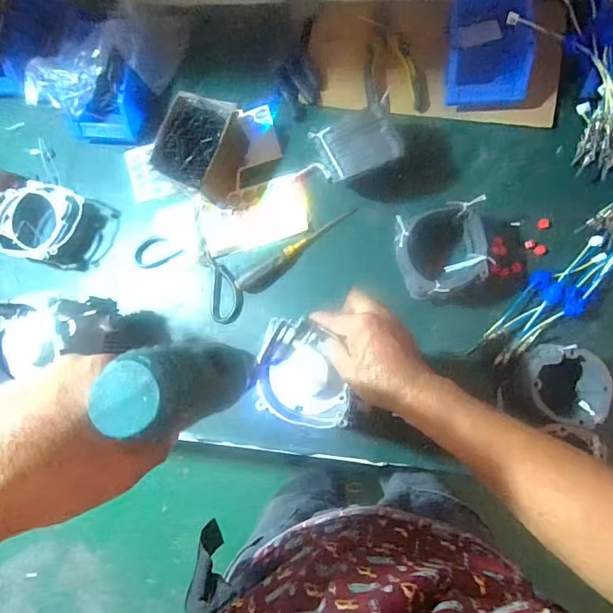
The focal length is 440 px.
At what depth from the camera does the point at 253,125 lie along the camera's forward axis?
2.459 feet

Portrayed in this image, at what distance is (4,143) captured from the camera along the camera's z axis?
0.84m

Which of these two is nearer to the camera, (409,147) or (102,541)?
(409,147)

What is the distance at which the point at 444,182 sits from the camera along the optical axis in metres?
0.69

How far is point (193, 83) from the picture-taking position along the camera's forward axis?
0.75 meters

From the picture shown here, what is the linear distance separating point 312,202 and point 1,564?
159.3cm

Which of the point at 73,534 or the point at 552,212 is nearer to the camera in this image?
the point at 552,212

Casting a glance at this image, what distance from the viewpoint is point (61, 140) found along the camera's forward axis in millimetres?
796

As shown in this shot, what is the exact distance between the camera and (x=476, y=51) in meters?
0.63

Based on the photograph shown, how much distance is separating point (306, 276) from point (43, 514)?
0.55 meters

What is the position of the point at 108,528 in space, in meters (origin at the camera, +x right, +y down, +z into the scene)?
(-0.659, 0.737, 1.450)

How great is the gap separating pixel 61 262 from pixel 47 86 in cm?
28.7

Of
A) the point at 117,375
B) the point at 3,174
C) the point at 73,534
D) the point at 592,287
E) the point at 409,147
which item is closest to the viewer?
the point at 117,375

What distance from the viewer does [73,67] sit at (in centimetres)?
70.4

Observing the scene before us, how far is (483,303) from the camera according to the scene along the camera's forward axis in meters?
0.67

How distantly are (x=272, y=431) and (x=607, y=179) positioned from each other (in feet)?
2.02

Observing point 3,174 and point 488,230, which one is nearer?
point 488,230

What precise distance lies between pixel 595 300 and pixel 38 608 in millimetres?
1838

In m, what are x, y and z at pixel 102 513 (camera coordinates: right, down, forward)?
(-0.671, 0.678, 1.432)

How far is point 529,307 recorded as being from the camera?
645mm

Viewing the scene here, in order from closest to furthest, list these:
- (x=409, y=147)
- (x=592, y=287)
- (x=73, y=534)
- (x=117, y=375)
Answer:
1. (x=117, y=375)
2. (x=592, y=287)
3. (x=409, y=147)
4. (x=73, y=534)

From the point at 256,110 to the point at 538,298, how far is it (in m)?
0.55

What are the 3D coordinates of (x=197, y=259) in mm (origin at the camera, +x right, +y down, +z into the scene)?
(-185, -79, 740)
